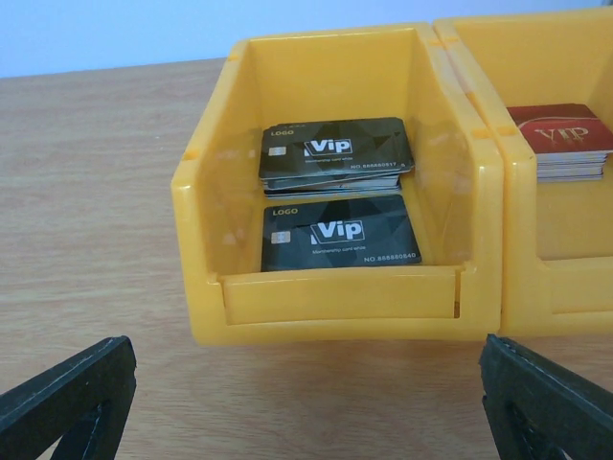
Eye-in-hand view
Is the yellow bin at [393, 71] wider than a width of 5.9 centimeters?
a) No
b) Yes
b
Measured from the camera's view, what's the offset of the yellow bin at [393, 71] from the thin credit card at [358, 232] in left/right, up/down and forward/back?
a) left: 2.6 centimeters; up: 10.2 centimeters; forward: 2.4 centimeters
b) right: 2.6 centimeters; down: 10.2 centimeters; forward: 2.4 centimeters
c) left: 2.6 centimeters; down: 10.2 centimeters; forward: 2.4 centimeters
d) right: 2.6 centimeters; up: 10.2 centimeters; forward: 2.4 centimeters
d
